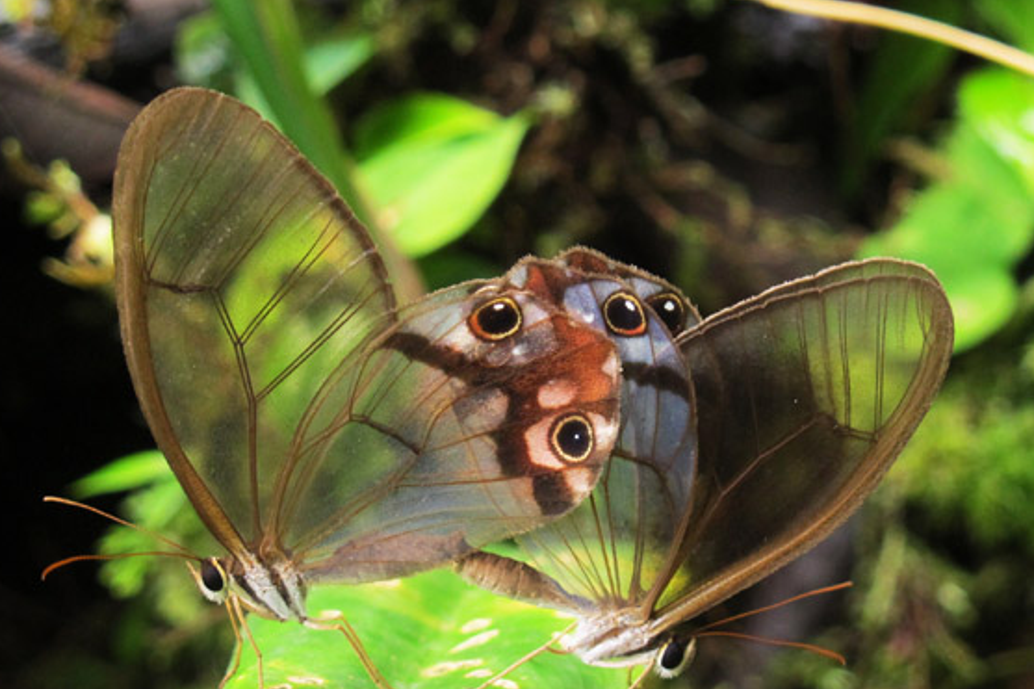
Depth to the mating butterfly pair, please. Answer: Its depth is about 119 millimeters.
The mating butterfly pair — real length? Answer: Looks like 56 millimeters.
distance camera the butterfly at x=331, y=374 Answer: 116 millimeters.
